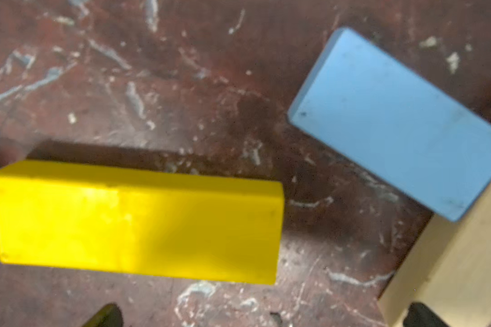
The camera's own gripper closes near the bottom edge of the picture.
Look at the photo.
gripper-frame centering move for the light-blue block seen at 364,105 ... 2.8 cm right and 5.9 cm up.
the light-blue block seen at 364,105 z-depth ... 8.6 cm.
